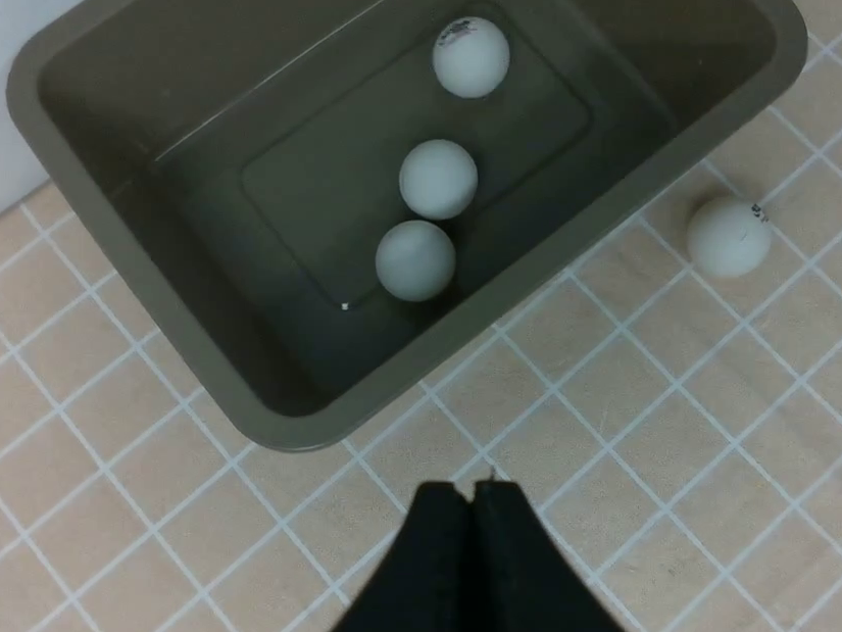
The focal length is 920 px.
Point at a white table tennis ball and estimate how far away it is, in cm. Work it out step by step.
Location: (469, 52)
Edge pixels: (442, 85), (499, 28)
Span in the image = √((499 − 442)² + (85 − 28)²) = 81 px
Real span ≈ 4.0 cm
Depth = focal length × real span / span in the image = 920 × 4.0 / 81 = 45.4 cm
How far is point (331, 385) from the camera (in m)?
0.45
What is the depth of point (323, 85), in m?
0.50
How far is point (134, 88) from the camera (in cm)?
43.0
